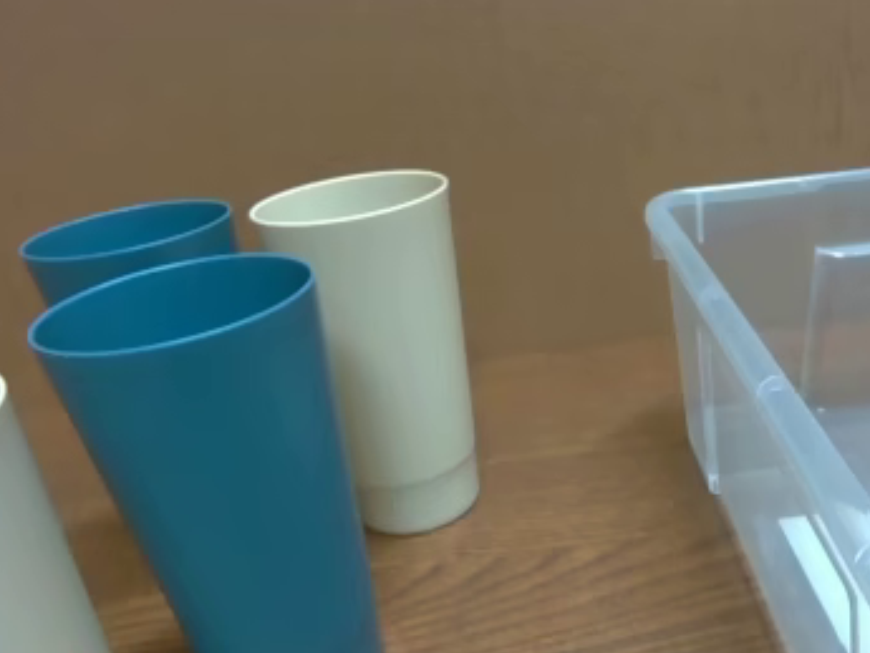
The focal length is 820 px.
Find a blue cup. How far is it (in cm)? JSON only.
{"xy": [185, 356], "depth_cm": 23.2}
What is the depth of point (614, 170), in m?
0.562
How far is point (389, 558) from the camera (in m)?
0.411
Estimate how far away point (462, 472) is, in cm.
42.7
